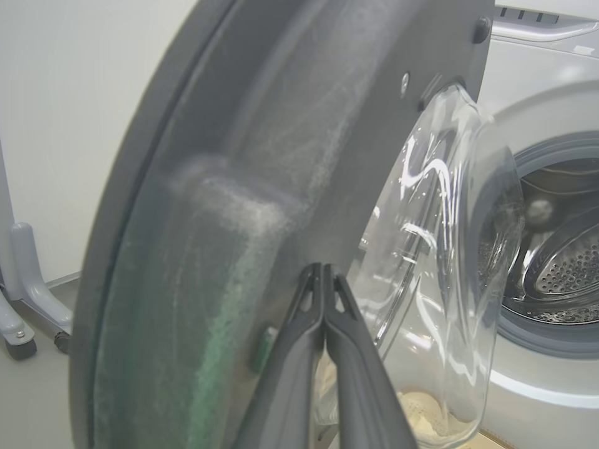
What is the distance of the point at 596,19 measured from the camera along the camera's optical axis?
0.974ft

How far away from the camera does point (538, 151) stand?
36.2cm

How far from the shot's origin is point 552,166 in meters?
0.360

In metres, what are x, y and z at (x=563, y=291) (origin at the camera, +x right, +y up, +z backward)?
(0.372, -0.096, -0.409)

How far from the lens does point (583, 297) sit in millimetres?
398

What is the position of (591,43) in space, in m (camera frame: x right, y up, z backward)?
(0.323, 0.202, -0.304)

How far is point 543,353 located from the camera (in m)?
0.425

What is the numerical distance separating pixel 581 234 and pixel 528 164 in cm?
12.2

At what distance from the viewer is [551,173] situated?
36.3 cm

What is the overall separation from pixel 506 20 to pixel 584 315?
0.406 metres

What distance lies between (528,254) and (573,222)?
70 mm

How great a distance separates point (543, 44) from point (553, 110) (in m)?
0.077

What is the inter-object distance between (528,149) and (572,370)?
32.0 centimetres

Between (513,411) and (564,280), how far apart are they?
0.719 ft

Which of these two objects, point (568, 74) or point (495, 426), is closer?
point (568, 74)

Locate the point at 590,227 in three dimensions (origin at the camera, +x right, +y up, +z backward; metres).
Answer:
(0.381, -0.005, -0.373)

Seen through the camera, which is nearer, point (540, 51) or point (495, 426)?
point (540, 51)

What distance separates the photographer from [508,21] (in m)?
0.344

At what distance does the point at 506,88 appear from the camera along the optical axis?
0.360 meters

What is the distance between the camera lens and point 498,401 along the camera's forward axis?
462mm
